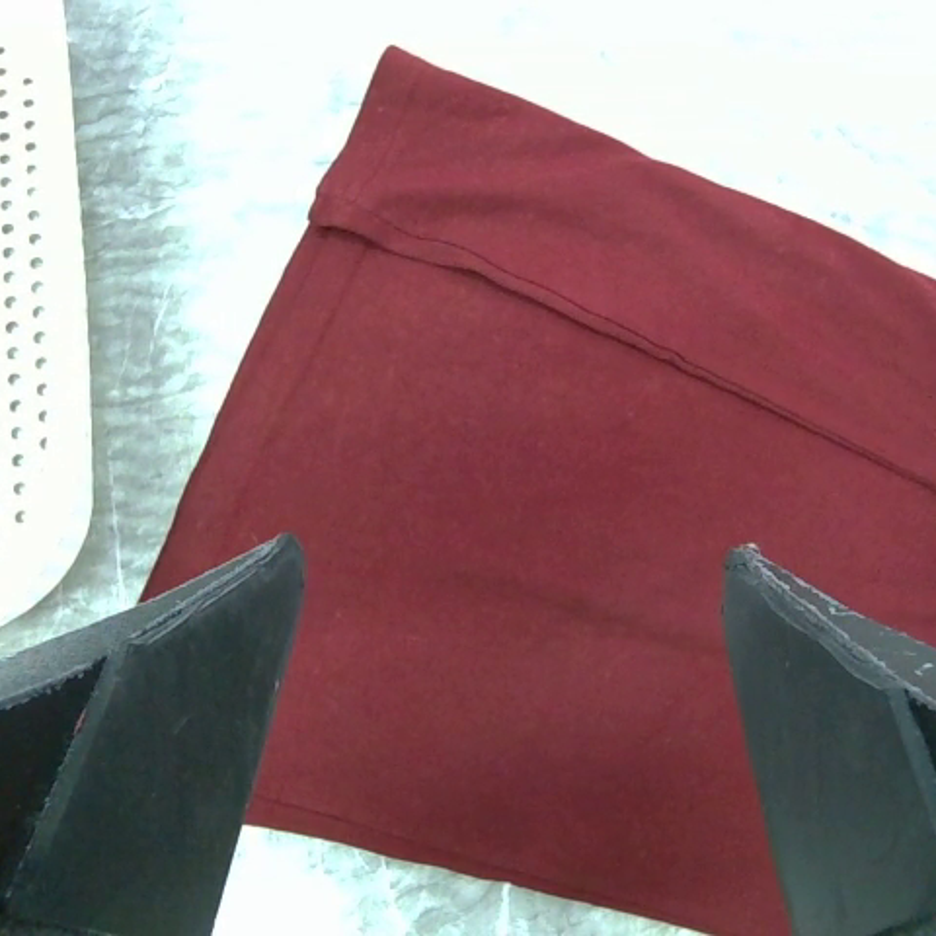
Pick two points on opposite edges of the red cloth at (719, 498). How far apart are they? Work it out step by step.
True size ≈ 35.8 cm
Edges: (555, 892), (831, 232)
Size in pixels = √((831 - 555)² + (892 - 232)²) = 715 px
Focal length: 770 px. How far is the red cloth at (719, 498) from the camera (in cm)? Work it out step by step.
Distance from the camera = focal length × true size / size in pixels = 770 × 35.8 / 715 = 38.6 cm
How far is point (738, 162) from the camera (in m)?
0.426
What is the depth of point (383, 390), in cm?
34.8
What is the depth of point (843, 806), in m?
0.090
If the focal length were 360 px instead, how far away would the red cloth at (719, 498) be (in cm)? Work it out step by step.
Distance from the camera = focal length × true size / size in pixels = 360 × 35.8 / 715 = 18.0 cm
